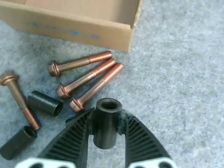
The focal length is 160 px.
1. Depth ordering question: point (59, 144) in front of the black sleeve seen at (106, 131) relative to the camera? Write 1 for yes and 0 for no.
1
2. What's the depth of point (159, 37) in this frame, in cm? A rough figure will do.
19 centimeters
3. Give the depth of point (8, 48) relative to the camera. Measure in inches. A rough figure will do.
8 inches
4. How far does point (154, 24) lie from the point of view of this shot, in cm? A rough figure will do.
20 centimeters
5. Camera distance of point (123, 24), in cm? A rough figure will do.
14 centimeters
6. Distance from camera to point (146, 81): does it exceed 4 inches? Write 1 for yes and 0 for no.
1
